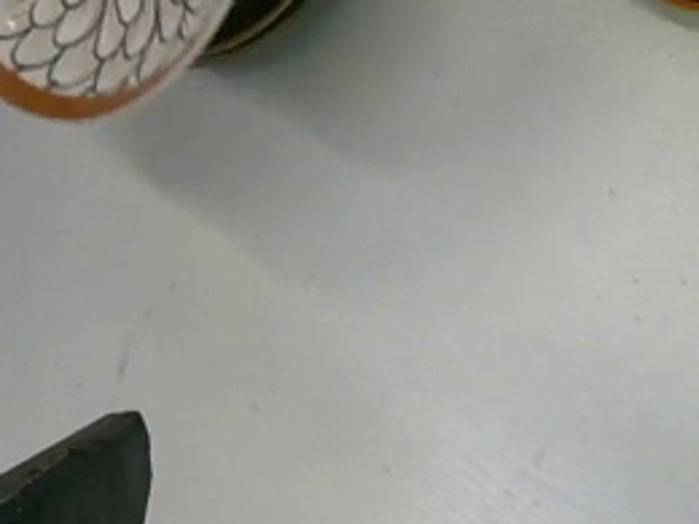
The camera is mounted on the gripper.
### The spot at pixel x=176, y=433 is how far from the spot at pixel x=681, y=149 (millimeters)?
~299 mm

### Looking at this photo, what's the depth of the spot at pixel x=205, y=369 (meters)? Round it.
~0.57 m

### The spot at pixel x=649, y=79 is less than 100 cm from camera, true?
yes

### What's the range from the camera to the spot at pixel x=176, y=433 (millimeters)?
~570 mm

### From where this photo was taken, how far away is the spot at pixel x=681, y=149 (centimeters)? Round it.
~45 cm

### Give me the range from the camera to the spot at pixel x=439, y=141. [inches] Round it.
~21 in

